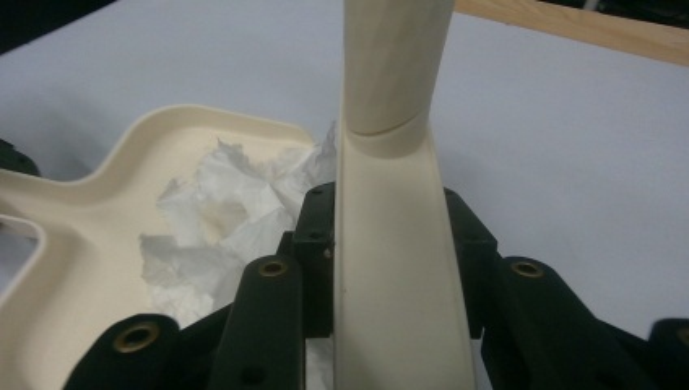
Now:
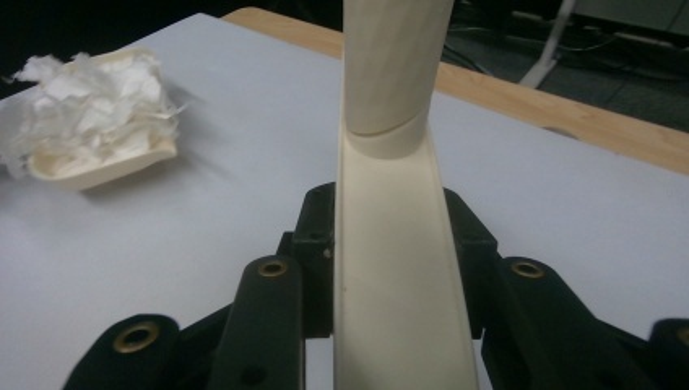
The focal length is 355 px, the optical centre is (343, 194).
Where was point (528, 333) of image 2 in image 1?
on the gripper
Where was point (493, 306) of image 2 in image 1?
on the gripper
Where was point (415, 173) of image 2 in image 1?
moved
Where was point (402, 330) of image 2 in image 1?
moved
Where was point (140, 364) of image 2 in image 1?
on the gripper
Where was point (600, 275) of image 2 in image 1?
out of view
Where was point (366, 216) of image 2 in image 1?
moved
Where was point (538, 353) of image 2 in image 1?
on the gripper
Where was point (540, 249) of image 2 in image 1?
out of view
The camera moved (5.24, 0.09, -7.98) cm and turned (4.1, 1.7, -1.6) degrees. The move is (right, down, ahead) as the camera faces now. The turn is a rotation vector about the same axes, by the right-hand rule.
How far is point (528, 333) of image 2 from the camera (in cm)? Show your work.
Match in image 1: it moves with the camera, so can't triangulate
Estimated depth ≈ 5.6 cm
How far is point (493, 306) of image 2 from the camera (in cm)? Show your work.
Match in image 1: it moves with the camera, so can't triangulate
Estimated depth ≈ 7.1 cm
